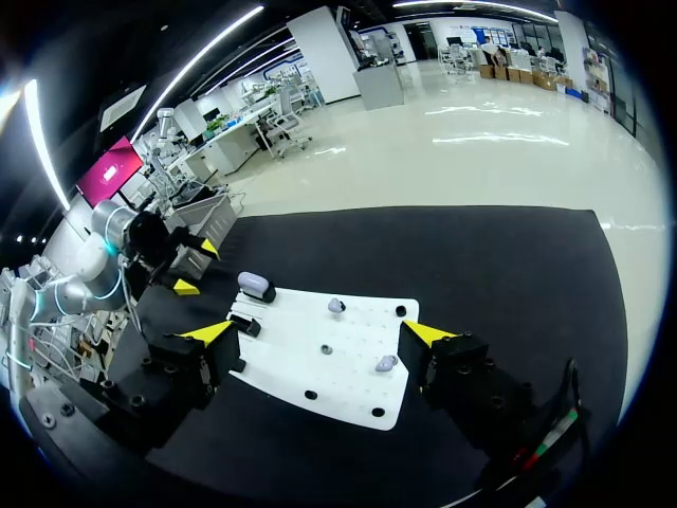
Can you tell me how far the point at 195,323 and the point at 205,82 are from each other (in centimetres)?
743.5

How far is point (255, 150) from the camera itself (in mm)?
4039

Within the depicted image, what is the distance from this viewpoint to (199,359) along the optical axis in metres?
0.066

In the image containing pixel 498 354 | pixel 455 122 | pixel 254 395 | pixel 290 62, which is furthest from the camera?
pixel 290 62

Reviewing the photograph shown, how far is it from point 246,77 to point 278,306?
7.146 m

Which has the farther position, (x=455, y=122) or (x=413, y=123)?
(x=413, y=123)

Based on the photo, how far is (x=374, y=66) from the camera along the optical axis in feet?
9.002

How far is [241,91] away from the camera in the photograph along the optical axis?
4.227m

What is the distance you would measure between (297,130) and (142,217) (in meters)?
4.213

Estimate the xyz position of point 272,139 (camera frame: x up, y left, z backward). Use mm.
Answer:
(1783, 879, -3319)

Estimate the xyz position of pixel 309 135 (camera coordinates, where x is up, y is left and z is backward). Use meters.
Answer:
(1.803, 0.265, -3.310)

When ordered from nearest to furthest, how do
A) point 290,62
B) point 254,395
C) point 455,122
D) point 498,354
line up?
1. point 498,354
2. point 254,395
3. point 455,122
4. point 290,62

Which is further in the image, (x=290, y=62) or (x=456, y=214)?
(x=290, y=62)

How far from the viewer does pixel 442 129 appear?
2.063m

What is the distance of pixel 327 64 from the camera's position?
386.7 centimetres

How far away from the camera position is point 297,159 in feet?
9.312

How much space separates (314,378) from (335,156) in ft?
8.369

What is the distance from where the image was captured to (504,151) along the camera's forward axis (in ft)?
4.748

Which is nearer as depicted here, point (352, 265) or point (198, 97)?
point (352, 265)

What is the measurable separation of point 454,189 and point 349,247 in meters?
1.443

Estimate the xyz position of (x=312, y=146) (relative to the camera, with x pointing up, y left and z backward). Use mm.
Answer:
(1437, 188, -2969)

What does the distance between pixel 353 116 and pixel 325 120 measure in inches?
26.49

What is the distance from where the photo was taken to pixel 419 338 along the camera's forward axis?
0.286ft
